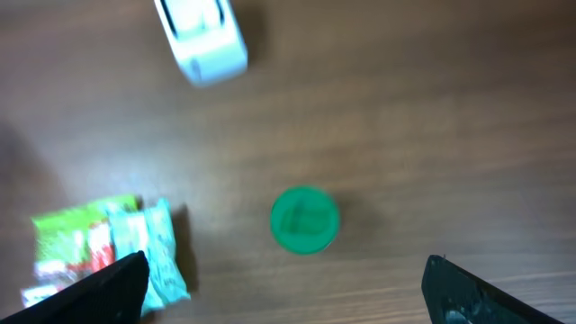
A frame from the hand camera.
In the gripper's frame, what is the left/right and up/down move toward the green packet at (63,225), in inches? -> Left 11.5 in, down 6.4 in.
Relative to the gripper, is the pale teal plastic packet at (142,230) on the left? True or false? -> True.
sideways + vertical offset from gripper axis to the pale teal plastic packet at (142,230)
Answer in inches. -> Left 6.7 in, down 5.8 in.
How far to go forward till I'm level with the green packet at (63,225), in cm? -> 23.6 cm.
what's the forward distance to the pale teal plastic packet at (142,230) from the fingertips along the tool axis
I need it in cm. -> 20.7 cm.
